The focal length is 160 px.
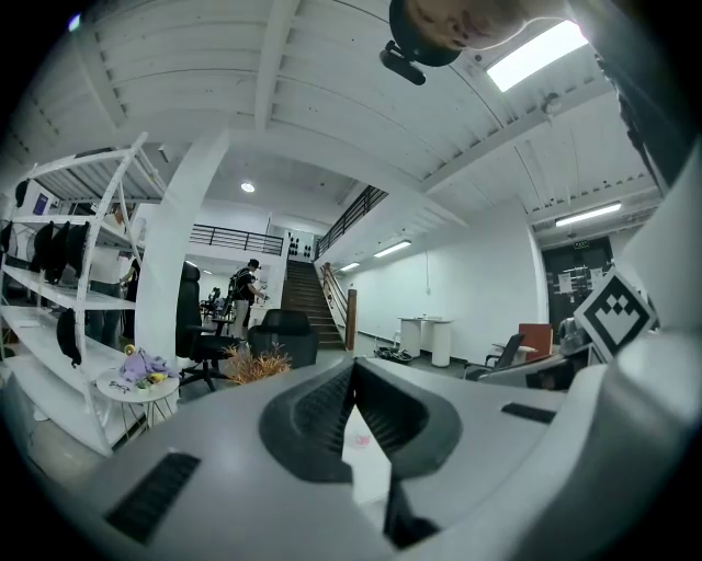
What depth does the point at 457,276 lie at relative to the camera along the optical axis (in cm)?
259.0

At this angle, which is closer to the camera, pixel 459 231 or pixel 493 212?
pixel 493 212

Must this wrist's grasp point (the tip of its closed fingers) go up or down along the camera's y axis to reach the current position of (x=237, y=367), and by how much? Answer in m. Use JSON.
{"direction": "down", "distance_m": 0.223}

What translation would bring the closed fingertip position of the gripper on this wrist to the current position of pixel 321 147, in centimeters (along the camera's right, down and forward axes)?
(-29.4, -132.0, 121.6)

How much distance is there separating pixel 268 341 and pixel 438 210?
2.587 metres

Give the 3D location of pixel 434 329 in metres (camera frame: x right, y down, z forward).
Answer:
(1.310, 0.793, 2.389)

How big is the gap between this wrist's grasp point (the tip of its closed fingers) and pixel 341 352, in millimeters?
3140

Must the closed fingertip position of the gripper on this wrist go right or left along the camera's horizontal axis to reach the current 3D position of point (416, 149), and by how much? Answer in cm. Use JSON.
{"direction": "right", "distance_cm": 67.5}

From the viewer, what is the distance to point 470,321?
228.7 centimetres

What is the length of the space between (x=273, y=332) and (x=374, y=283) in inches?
157.20

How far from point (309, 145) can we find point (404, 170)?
1.130 meters

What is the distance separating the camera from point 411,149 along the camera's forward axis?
56.33 inches

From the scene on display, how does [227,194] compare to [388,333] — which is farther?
[227,194]

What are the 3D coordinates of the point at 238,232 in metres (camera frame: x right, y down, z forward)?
(-4.303, -1.768, 5.459)

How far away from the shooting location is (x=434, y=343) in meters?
2.335

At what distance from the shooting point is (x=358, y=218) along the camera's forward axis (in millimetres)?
3740

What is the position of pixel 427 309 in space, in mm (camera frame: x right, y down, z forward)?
(1502, 608, 3099)

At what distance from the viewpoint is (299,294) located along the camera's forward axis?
4.344 metres

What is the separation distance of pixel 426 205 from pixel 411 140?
0.919 meters

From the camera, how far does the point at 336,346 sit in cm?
313.5

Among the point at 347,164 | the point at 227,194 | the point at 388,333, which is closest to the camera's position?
the point at 347,164

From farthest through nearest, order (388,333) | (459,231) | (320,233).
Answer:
(320,233)
(388,333)
(459,231)

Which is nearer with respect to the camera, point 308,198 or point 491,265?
point 491,265

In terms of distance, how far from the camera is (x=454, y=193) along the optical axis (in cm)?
199.1

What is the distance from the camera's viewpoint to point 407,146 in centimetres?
140.2

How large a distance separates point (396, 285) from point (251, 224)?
19.215 feet

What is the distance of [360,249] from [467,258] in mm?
2632
